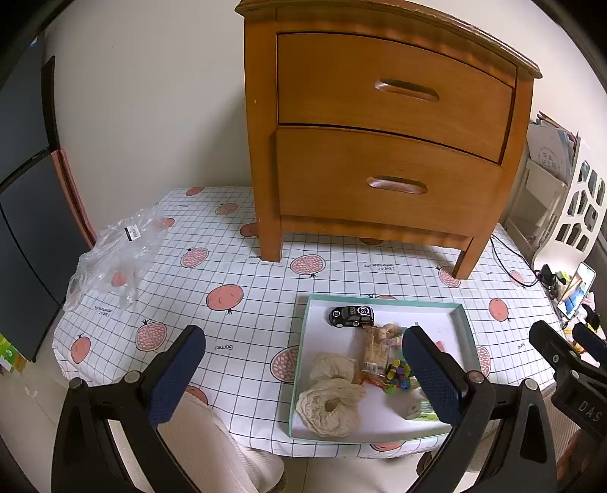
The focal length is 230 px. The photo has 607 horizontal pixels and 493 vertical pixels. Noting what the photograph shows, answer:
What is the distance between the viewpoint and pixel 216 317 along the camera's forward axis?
1.273 feet

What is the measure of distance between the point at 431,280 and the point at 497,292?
195 millimetres

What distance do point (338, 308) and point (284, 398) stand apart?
0.17 meters

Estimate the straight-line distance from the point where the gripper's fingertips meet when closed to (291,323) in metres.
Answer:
0.27

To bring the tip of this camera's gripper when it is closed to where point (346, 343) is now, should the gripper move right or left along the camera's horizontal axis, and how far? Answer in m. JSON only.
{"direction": "right", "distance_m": 0.070}

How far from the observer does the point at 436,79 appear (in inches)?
8.17

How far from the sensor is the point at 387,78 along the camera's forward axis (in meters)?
0.23

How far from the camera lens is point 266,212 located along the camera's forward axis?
413mm

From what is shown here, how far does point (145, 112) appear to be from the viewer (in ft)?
1.99

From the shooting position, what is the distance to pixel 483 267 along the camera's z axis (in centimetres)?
47.4

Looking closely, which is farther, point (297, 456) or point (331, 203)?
point (331, 203)

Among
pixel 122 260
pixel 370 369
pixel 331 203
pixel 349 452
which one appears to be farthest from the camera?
pixel 122 260

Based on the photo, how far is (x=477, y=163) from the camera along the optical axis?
26.6cm

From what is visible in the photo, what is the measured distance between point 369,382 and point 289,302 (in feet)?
0.65

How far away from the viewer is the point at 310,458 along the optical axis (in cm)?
22.8

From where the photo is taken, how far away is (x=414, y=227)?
1.232 feet

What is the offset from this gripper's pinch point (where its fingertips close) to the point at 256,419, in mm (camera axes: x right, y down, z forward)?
(-63, 187, 134)

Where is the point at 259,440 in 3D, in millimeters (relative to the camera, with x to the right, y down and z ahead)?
(-58, 245, 242)

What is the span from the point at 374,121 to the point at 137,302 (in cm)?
54.7

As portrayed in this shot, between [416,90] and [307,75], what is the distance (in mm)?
151

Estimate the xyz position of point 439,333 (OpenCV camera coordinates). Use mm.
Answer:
(248, 135, 357)

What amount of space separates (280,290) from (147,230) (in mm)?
422

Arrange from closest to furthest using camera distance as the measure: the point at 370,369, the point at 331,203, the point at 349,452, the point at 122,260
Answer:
1. the point at 349,452
2. the point at 370,369
3. the point at 331,203
4. the point at 122,260

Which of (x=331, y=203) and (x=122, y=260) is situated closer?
(x=331, y=203)

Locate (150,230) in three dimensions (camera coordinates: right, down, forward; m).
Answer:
(-0.420, -0.080, 0.545)

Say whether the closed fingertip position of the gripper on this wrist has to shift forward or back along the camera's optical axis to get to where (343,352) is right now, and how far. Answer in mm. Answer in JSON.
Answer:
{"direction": "forward", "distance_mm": 209}
